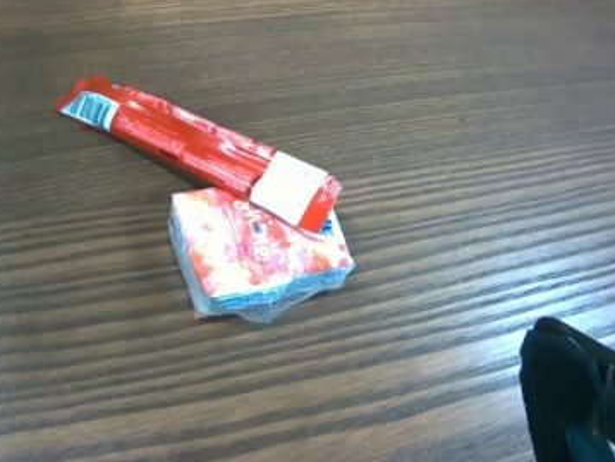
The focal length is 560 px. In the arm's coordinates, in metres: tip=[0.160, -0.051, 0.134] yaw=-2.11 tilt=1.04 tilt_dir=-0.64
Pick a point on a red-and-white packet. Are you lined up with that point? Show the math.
Red-and-white packet: at (263, 176)
Going straight down, the gripper lands at: (170, 443)
Offset right in the image ≈ 0.032 m
Offset up in the image ≈ 0.106 m
Image right, in the arm's axes = (cos(yaw), sin(yaw)) = (cos(-2.11), sin(-2.11)) = (-0.513, -0.858)
Image up, in the arm's axes = (-sin(yaw), cos(yaw)) = (0.858, -0.513)
Move = offset right * image right + offset up * image up = 0.032 * (-0.513, -0.858) + 0.106 * (0.858, -0.513) = (0.075, -0.082) m
Goal = tip + move = (0.160, -0.051) + (0.075, -0.082) = (0.235, -0.133) m
Length of the move = sqrt(0.075^2 + (-0.082)^2) = 0.111 m
Lined up (within 0.02 m)? 0.111 >= 0.02, so no
